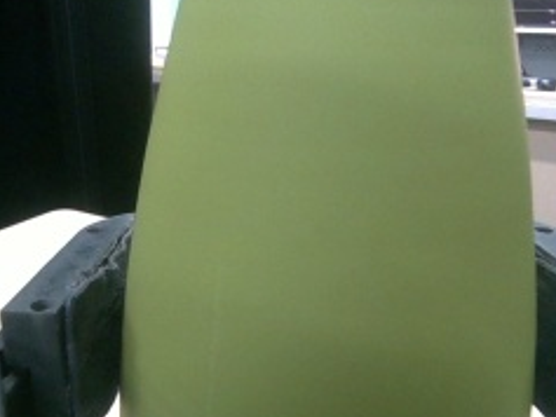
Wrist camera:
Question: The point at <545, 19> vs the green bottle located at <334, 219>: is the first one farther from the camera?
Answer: Yes.

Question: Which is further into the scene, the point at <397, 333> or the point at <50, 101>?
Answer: The point at <50, 101>.

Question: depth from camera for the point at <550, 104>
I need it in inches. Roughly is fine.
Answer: Approx. 56 inches.

